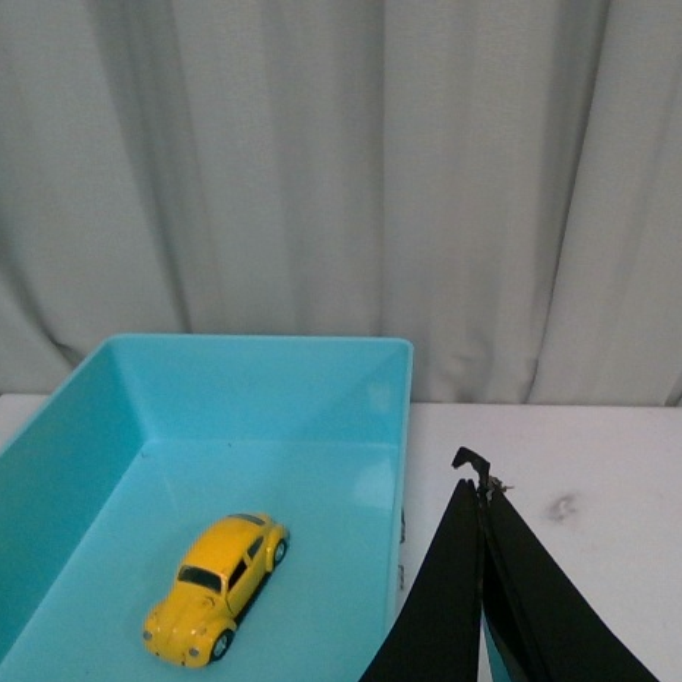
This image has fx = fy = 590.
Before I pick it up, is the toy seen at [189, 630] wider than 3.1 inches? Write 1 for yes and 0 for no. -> 0
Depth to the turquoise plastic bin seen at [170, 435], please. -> Approx. 19.9 inches.
